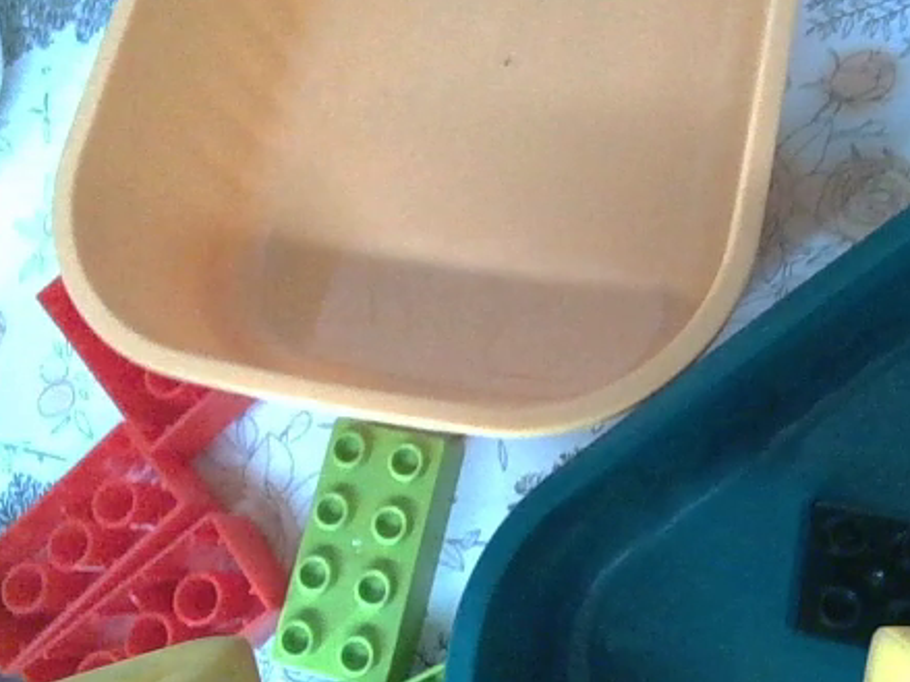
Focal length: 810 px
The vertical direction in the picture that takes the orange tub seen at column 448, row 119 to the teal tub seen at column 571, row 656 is down.
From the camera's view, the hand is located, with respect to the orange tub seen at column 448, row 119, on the right.
